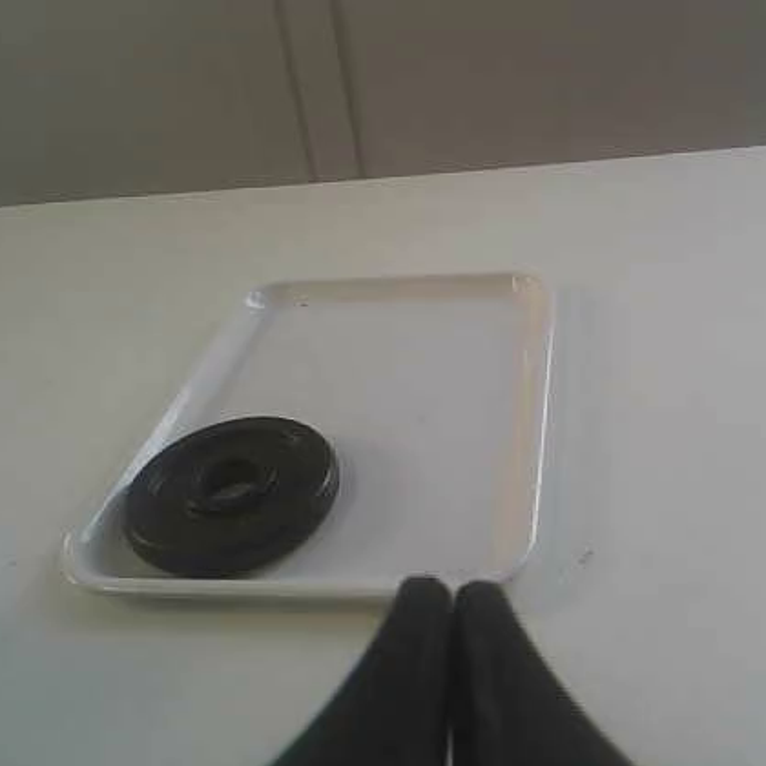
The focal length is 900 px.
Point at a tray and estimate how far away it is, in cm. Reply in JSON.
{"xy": [420, 372], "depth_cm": 47.7}
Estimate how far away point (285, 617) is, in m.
0.348
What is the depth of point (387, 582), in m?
0.351
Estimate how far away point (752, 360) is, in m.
0.443
